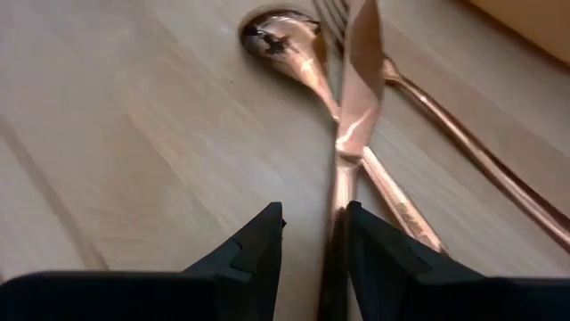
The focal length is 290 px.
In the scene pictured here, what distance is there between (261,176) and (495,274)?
110mm

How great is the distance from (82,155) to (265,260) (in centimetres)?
12.3

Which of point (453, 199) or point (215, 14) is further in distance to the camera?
point (215, 14)

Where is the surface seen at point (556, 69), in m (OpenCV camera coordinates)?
(0.145, -0.050, 0.153)

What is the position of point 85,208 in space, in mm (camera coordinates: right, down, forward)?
(-92, 21, 131)

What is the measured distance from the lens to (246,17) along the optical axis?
16.2 cm

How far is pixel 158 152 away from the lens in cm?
13.9

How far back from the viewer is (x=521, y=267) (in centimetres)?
12.2

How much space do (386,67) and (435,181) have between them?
63 millimetres

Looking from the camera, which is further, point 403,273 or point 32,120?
point 32,120

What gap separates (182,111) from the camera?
14.6 centimetres

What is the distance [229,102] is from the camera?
14.7 cm

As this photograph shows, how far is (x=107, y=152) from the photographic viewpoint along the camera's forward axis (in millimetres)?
139

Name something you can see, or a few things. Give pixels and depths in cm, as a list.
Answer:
- spoon (279, 37): 14.7 cm
- copper handle (338, 224): 12.4 cm

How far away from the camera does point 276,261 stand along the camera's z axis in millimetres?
84

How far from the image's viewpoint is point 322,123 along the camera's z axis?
0.144 meters

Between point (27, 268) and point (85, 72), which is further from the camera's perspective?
point (85, 72)

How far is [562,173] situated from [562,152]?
0.035ft
